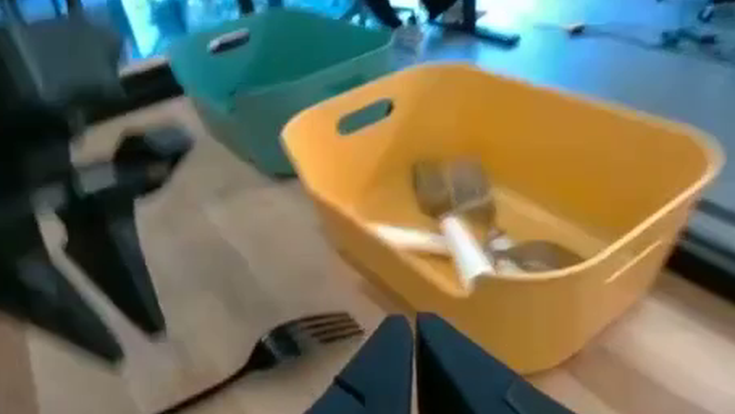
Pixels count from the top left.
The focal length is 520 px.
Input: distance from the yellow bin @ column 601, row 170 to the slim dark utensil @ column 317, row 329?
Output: approximately 18.1 cm
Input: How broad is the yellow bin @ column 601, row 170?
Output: approximately 20.7 cm
